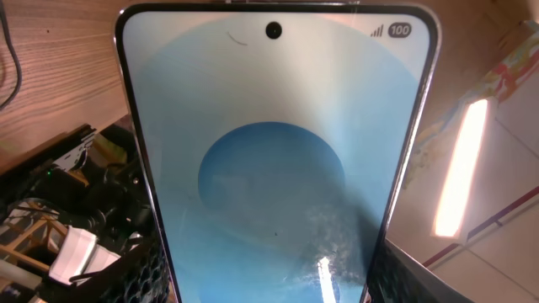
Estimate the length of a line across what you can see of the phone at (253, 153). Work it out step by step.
True size ≈ 7.0 cm
Edge pixels: (140, 153), (408, 153)
Size in the image = 408 - 140 = 268 px
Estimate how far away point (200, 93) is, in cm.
6.4
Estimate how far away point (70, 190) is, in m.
0.45
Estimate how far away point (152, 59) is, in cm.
6.2
